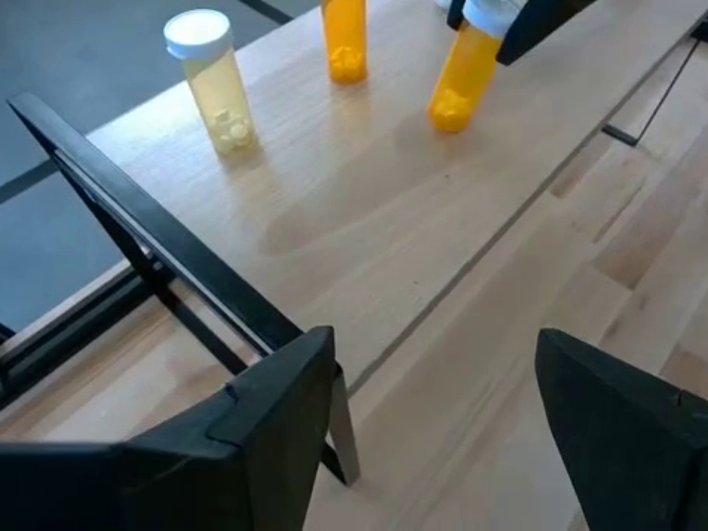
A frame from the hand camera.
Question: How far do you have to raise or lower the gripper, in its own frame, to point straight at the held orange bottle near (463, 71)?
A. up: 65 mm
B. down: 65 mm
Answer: A

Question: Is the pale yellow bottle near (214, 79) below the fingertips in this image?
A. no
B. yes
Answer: A

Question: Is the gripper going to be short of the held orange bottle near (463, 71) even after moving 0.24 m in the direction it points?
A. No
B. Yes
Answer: A

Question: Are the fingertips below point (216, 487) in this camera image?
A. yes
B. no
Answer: B

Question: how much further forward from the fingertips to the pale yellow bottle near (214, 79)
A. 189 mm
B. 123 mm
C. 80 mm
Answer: B

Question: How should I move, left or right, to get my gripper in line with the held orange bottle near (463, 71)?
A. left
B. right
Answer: B

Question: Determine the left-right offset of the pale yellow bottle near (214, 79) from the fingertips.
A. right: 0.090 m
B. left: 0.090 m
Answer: B

